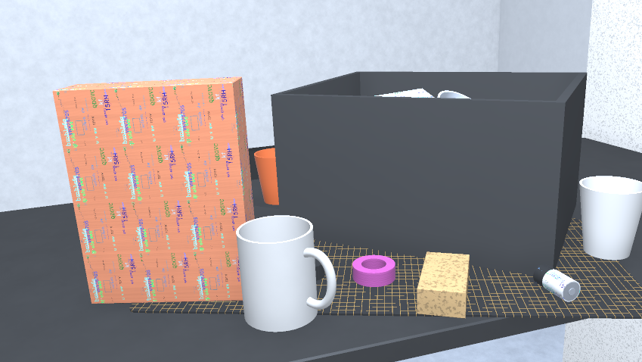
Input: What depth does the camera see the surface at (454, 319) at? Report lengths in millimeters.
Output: 633 millimeters
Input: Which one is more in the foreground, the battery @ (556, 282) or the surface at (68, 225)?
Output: the battery @ (556, 282)
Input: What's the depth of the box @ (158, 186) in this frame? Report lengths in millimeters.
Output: 657 millimeters
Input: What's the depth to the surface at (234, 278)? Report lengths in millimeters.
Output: 686 millimeters
